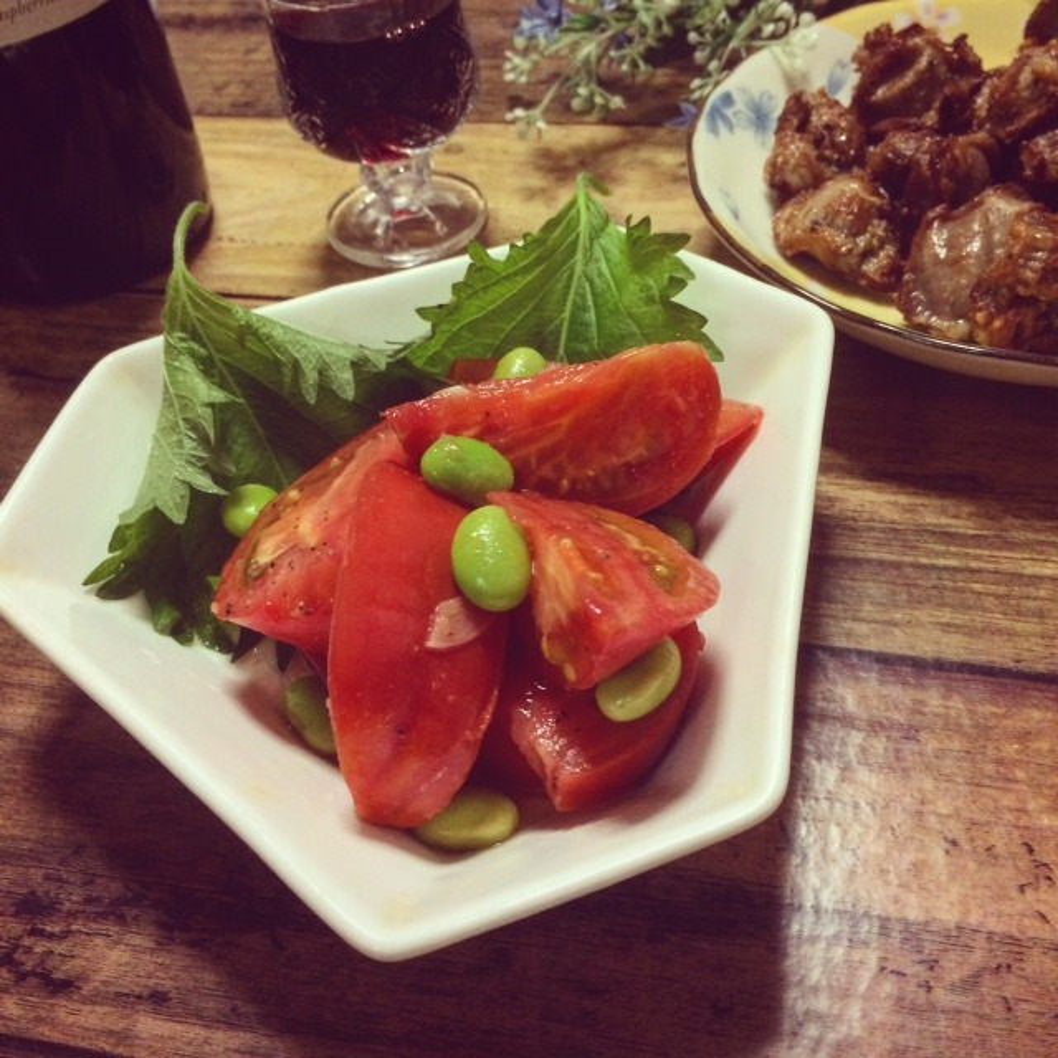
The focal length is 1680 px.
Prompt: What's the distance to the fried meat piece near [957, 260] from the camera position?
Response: 13 in

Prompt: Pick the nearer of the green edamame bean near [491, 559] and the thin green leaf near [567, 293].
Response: The green edamame bean

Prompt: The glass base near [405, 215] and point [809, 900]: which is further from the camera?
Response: The glass base near [405, 215]

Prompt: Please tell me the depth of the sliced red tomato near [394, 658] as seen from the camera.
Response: 10 in

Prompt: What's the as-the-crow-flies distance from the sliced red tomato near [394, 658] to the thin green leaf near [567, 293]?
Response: 3 in

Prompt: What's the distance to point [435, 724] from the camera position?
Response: 10 in

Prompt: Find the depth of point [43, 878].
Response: 11 in

